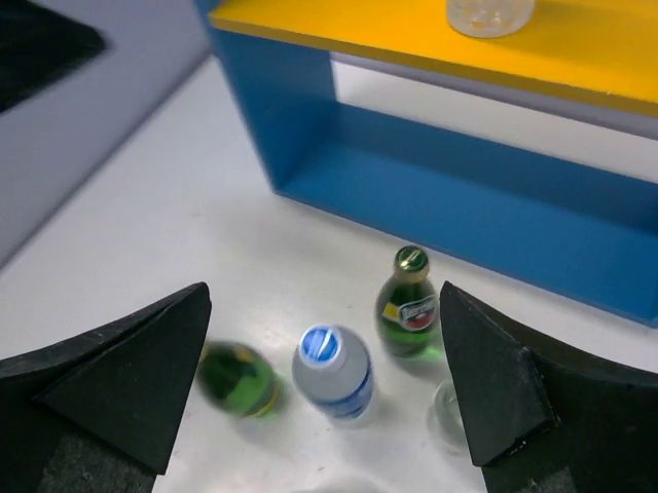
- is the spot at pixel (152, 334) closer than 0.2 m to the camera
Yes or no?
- yes
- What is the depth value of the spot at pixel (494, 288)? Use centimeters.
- Depth: 49 cm.
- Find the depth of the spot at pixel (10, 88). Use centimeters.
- Somewhere near 21 cm.
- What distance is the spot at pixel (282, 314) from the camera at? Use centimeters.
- The depth is 51 cm.
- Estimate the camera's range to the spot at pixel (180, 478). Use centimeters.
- Looks like 43 cm.
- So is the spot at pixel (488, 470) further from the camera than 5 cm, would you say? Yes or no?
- yes
